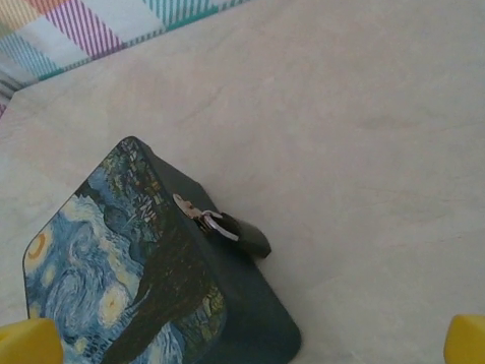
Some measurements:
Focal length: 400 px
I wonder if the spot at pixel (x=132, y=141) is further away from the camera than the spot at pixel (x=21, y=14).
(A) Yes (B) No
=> (B) No
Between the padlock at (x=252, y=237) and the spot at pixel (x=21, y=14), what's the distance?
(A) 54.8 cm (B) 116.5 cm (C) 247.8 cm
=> (A) 54.8 cm
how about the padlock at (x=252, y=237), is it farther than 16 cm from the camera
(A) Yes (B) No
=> (A) Yes
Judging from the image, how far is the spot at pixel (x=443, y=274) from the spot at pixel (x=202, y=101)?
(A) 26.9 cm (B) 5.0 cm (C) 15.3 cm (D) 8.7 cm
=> (A) 26.9 cm
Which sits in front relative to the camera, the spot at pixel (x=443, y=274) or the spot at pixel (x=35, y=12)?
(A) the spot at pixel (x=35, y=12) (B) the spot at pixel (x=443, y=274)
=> (B) the spot at pixel (x=443, y=274)
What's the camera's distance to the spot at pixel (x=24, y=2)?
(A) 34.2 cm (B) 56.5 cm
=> (B) 56.5 cm
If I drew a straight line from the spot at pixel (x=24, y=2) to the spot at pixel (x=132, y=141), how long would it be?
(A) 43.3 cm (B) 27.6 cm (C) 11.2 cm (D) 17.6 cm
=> (A) 43.3 cm
